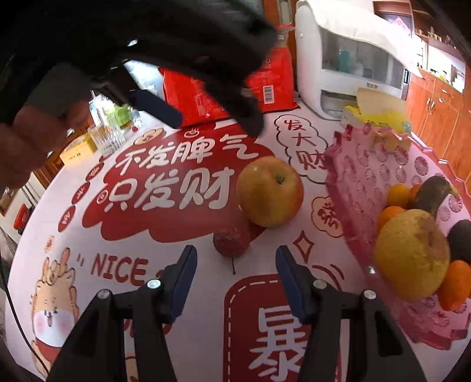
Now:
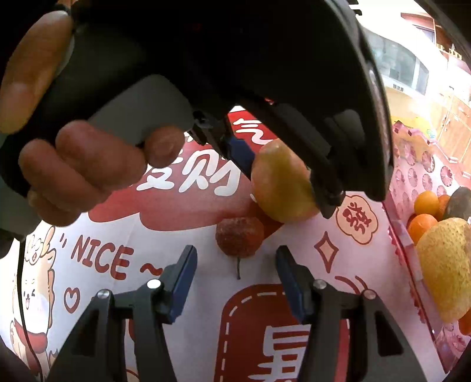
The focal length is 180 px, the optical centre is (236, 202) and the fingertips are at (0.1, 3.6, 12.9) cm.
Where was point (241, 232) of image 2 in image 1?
[232, 238]
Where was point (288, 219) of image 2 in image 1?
[271, 223]
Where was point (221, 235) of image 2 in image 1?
[217, 241]
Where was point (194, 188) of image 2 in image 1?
[192, 205]
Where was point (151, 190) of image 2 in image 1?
[155, 209]
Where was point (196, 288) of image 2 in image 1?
[197, 288]
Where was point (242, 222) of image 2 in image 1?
[233, 229]
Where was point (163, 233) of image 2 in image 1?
[171, 244]
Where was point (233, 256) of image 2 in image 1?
[228, 257]
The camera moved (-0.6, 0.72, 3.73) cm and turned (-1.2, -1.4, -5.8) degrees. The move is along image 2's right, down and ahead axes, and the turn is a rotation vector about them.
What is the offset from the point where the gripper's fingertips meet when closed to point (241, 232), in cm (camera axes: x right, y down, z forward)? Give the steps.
Same point in image 1: (232, 238)
Lens distortion: small
Corrected for the turn = (232, 238) rotated by (1.2, 1.4, 5.8) degrees = (233, 234)
Parallax in x = 233 − 241 = -8 px, too small to triangulate
Estimated depth ≈ 11.0 cm
Right of the camera = (x − centre x) × depth ÷ focal length = (241 − 236) × 11.0 ÷ 180 = 0.3 cm
Down from the camera = (y − centre y) × depth ÷ focal length = (232 − 202) × 11.0 ÷ 180 = 1.8 cm
From the fingertips = (right, down, depth) − fingertips = (0.3, 1.8, 11.0) − (0.1, 3.6, 12.9) = (0.2, -1.8, -1.9) cm
Is that point where the fingertips would close? no
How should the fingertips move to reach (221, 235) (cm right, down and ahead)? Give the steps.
Same point in image 1: (217, 241)
Lens distortion: small
Corrected for the turn = (217, 241) rotated by (1.2, 1.4, 5.8) degrees = (218, 235)
Parallax in x = 218 − 221 = -3 px, too small to triangulate
Estimated depth ≈ 11.6 cm
Right of the camera = (x − centre x) × depth ÷ focal length = (221 − 236) × 11.6 ÷ 180 = -1.0 cm
Down from the camera = (y − centre y) × depth ÷ focal length = (235 − 202) × 11.6 ÷ 180 = 2.1 cm
From the fingertips = (right, down, depth) − fingertips = (-1.0, 2.1, 11.6) − (0.1, 3.6, 12.9) = (-1.1, -1.5, -1.3) cm
Is that point where the fingertips would close? maybe
